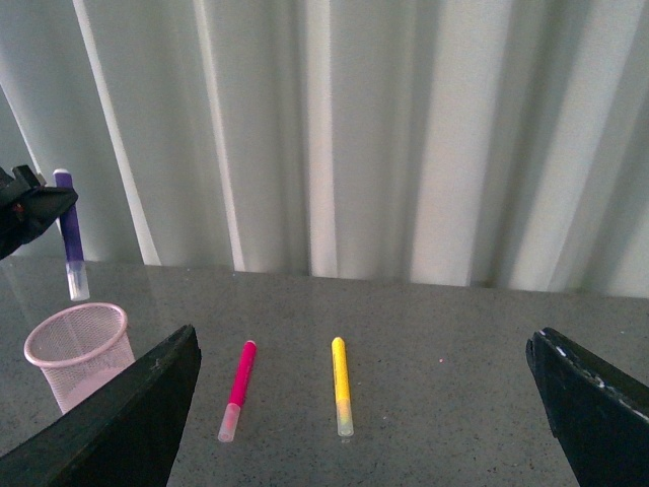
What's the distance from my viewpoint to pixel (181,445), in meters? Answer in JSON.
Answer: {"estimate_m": 0.39}
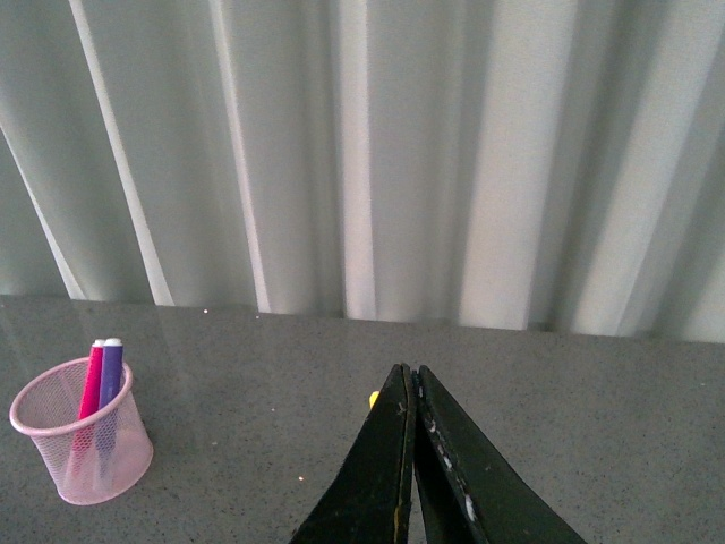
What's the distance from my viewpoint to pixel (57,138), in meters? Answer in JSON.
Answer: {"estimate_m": 0.58}
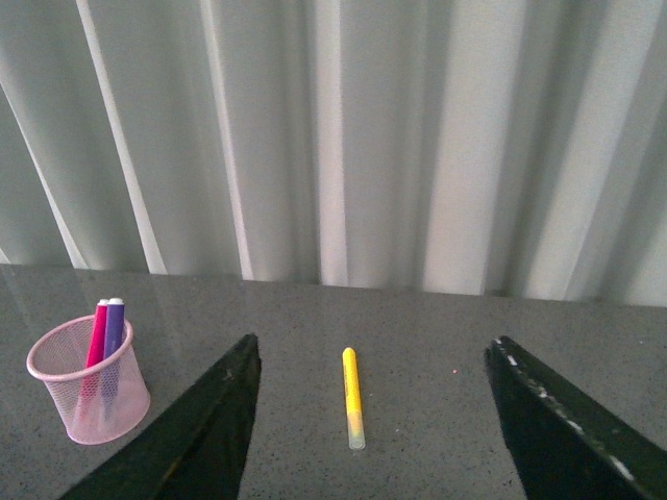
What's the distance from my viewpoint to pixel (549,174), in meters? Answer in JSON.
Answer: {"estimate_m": 0.56}
